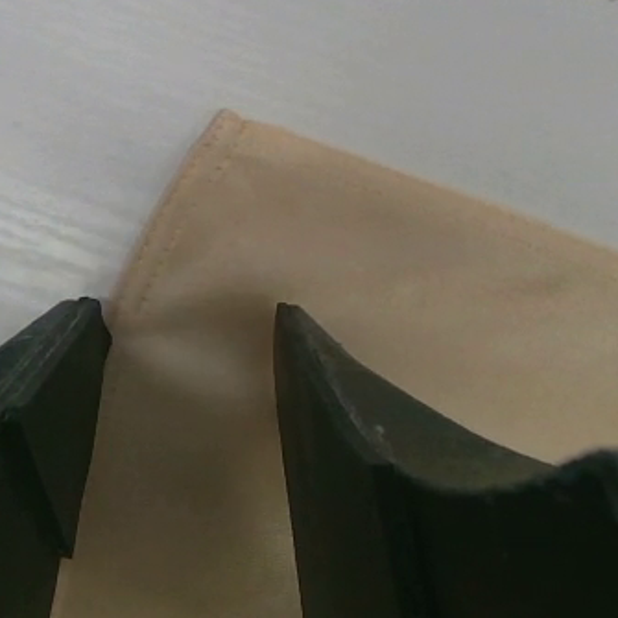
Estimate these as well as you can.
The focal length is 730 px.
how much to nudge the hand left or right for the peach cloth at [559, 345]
8.1 centimetres to the right
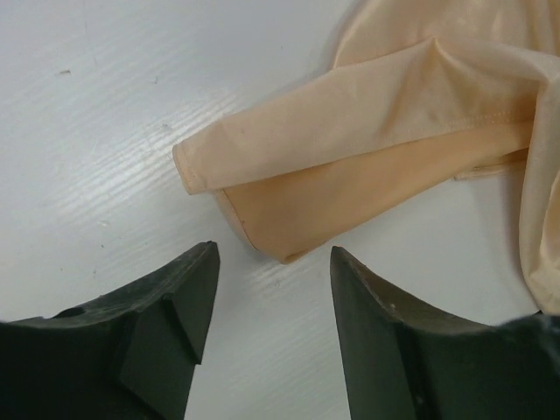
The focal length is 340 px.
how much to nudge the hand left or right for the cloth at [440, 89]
10.3 centimetres to the right
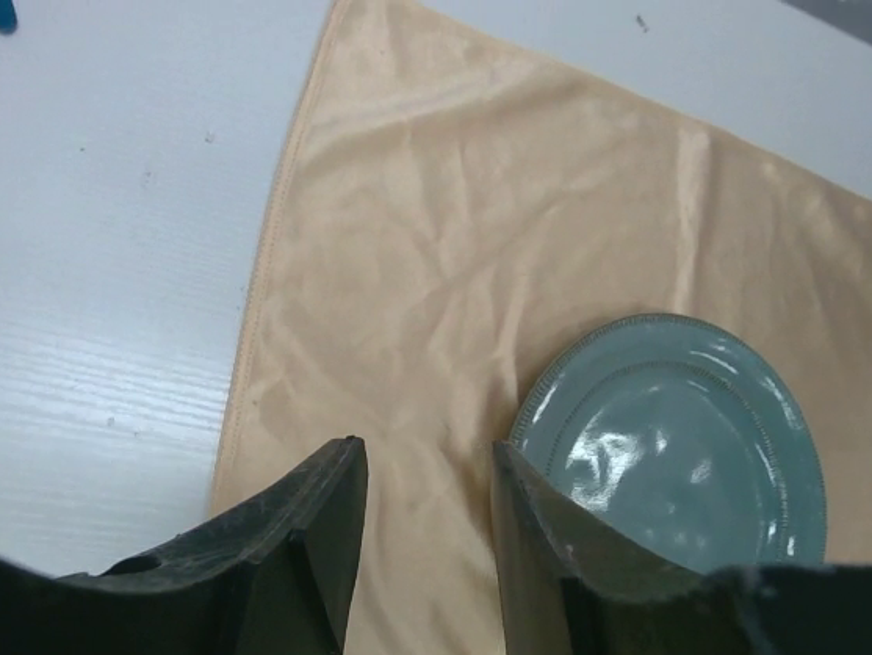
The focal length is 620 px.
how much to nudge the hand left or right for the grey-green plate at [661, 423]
12.9 centimetres to the right
